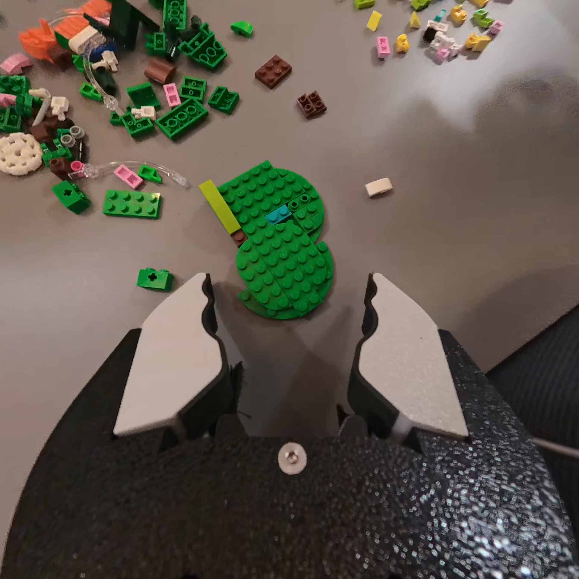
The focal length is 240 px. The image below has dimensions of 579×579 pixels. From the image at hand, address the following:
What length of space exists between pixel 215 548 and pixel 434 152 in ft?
0.76

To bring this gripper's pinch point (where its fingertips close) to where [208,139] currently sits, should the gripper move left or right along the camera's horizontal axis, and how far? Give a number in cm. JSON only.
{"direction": "left", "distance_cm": 5.6}

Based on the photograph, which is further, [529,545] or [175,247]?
[175,247]

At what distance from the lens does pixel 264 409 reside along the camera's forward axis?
135mm

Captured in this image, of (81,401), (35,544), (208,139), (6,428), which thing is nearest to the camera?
(35,544)

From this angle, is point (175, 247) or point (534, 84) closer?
point (175, 247)

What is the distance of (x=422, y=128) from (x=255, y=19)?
0.16 meters

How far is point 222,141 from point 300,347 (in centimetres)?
14.8

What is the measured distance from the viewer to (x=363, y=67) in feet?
0.62

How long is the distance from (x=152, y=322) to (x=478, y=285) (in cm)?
18.8

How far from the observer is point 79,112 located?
164 millimetres

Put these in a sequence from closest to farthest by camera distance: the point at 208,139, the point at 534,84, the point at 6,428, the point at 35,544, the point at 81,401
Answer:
the point at 35,544, the point at 81,401, the point at 6,428, the point at 208,139, the point at 534,84

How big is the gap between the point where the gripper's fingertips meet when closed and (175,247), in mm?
73

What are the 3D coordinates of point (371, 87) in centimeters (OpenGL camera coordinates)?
(6.2, 15.5, -18.6)

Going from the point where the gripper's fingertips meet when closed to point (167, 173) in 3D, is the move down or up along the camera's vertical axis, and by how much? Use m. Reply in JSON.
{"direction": "up", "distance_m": 0.066}

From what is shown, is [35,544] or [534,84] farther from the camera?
[534,84]

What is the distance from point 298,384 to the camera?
0.456ft

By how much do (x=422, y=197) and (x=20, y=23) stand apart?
31.3cm

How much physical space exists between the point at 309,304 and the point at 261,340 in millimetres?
36

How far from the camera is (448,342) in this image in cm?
8.3

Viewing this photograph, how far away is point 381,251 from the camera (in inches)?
6.28

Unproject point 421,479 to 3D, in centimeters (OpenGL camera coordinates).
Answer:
(2.5, -3.6, -4.7)

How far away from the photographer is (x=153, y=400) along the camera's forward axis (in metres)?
0.06

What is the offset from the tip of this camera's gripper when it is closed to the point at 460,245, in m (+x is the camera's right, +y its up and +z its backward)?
(0.115, 0.020, -0.020)

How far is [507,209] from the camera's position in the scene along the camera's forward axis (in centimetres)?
17.2

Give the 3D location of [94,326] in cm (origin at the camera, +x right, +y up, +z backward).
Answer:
(-11.0, -2.1, -13.8)

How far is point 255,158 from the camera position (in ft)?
0.55
